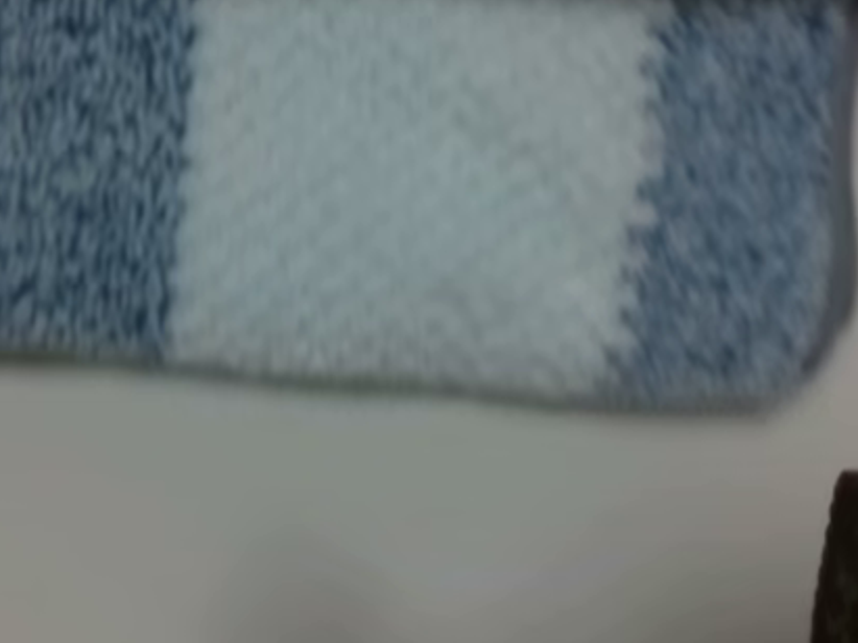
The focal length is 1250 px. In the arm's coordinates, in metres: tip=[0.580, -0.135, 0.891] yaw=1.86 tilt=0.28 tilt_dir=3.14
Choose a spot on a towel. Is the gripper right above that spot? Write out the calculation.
Towel: at (403, 67)
Where the gripper would land: (261, 335)
Offset right in the image ≈ 0.028 m
Offset up in the image ≈ 0.052 m
Image right, in the arm's axes = (cos(yaw), sin(yaw)) = (cos(1.86), sin(1.86)) = (-0.285, 0.958)
Image up, in the arm's axes = (-sin(yaw), cos(yaw)) = (-0.958, -0.285)
Move = offset right * image right + offset up * image up = 0.028 * (-0.285, 0.958) + 0.052 * (-0.958, -0.285) = (-0.058, 0.012) m
Target = tip + move = (0.580, -0.135) + (-0.058, 0.012) = (0.522, -0.123) m
Distance to move = sqrt((-0.058)^2 + 0.012^2) = 0.059 m
Lined up (within 0.02 m)? 0.059 >= 0.02, so no
